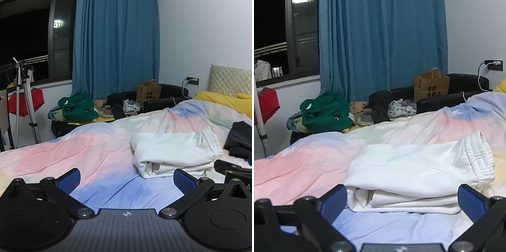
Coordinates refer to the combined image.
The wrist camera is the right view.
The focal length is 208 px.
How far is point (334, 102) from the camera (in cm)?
166.0
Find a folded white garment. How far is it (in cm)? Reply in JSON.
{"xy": [419, 173], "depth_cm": 43.0}
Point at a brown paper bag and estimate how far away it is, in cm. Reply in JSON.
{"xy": [431, 85], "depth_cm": 215.8}
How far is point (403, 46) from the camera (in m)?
2.200
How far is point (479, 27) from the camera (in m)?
1.885
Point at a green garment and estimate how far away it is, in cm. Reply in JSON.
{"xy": [324, 113], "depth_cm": 153.2}
